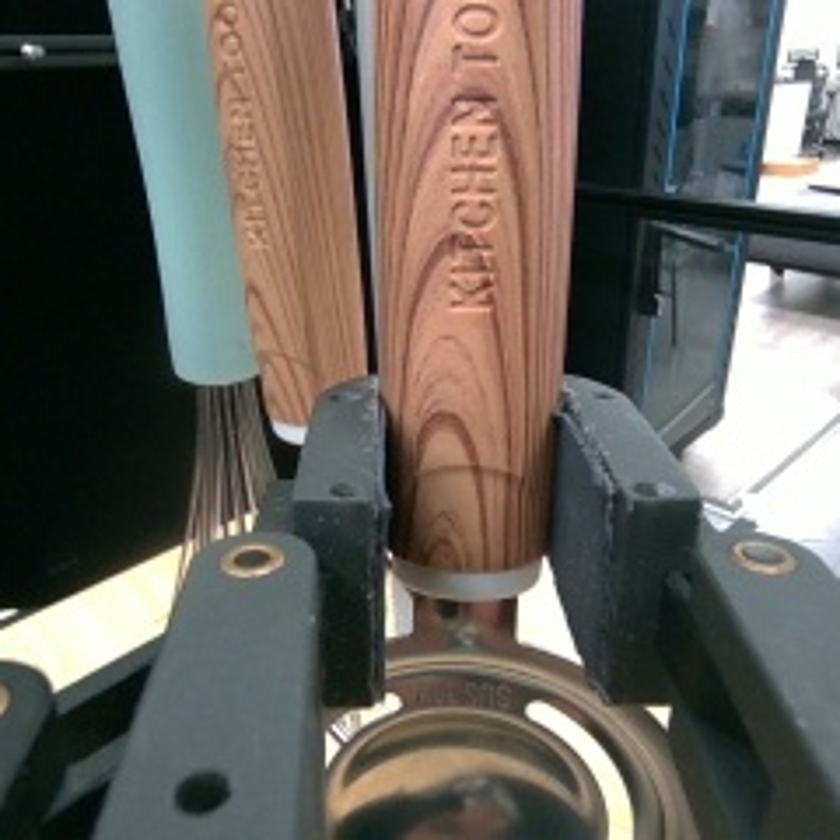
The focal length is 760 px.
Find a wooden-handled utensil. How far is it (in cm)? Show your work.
Location: (477, 278)
Endpoints: (379, 301), (565, 301)
Size in pixels = 565 - 379 = 186 px
Physical size ≈ 2.2 cm
Distance from the camera = focal length * physical size / size in pixels = 760 * 2.2 / 186 = 9.0 cm
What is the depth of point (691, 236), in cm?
150.3
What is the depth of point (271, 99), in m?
0.112
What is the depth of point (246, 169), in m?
0.119
